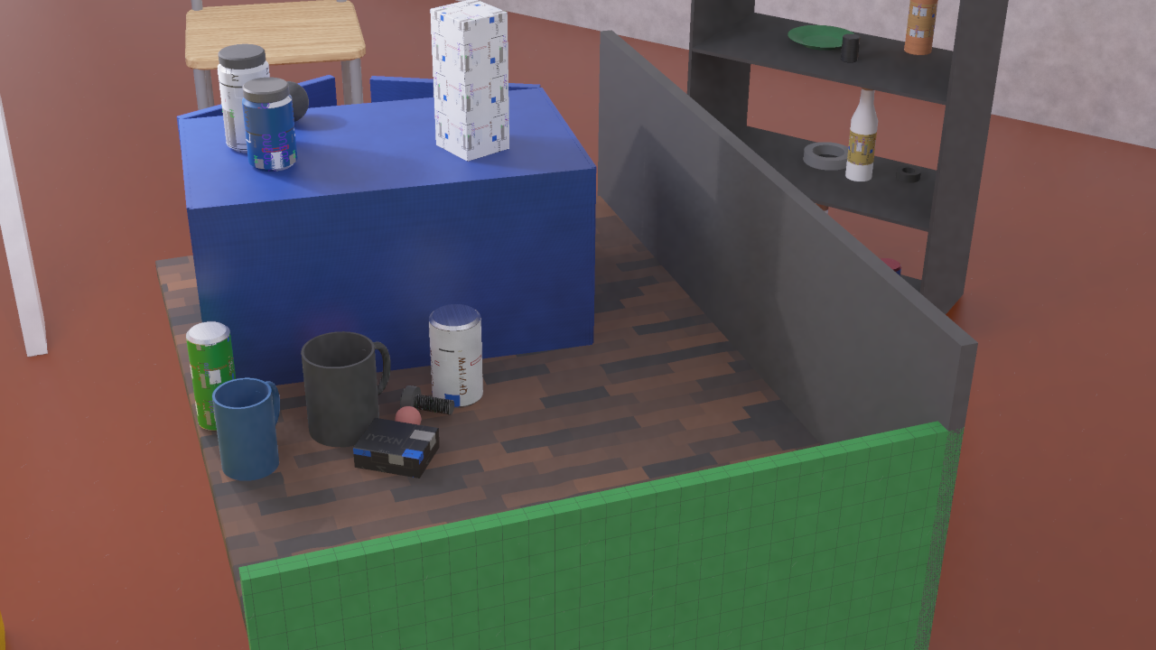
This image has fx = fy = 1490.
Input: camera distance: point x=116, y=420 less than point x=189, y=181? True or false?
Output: false
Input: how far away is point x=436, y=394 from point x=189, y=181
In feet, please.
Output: 1.4
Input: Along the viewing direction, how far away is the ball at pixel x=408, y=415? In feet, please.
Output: 6.1
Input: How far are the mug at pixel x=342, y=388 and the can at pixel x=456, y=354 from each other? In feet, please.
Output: 0.5
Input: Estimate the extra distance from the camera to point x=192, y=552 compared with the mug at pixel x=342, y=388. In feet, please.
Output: 2.9
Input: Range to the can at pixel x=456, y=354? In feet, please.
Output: 6.2
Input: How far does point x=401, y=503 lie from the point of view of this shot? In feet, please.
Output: 5.8
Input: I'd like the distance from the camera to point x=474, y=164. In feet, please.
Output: 6.4
